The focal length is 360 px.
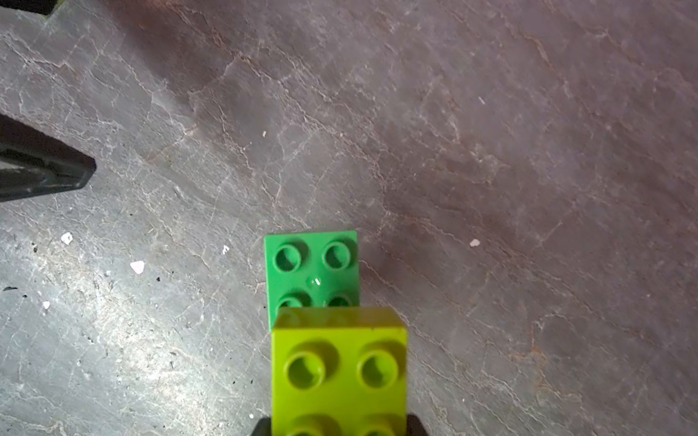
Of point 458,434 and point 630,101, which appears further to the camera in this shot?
point 630,101

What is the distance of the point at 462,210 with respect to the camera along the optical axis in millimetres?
271

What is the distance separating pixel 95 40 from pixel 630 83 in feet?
1.28

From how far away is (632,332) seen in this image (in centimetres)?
29.1

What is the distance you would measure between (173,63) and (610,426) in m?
0.42

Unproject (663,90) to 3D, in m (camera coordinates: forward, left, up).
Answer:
(0.297, -0.245, 0.092)

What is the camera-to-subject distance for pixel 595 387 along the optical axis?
286mm

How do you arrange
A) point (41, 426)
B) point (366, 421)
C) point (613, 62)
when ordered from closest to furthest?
point (366, 421) → point (41, 426) → point (613, 62)

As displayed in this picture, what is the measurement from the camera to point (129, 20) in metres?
0.24

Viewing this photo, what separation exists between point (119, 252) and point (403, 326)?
22.7 centimetres

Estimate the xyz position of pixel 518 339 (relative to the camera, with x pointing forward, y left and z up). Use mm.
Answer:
(277, -129, -88)

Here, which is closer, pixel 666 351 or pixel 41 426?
pixel 41 426

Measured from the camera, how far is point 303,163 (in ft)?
0.83

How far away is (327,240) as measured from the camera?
0.387 feet

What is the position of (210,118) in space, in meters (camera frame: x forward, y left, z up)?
(0.244, 0.096, 0.063)

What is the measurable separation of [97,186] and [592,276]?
369mm

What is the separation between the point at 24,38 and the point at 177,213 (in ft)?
0.46

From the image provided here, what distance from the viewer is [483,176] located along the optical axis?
10.79 inches

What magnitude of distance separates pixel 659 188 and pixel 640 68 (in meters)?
0.09

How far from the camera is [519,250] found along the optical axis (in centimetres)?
27.8

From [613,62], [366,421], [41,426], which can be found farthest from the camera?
[613,62]

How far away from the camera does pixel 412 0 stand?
0.27 meters

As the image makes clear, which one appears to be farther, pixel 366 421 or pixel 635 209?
pixel 635 209
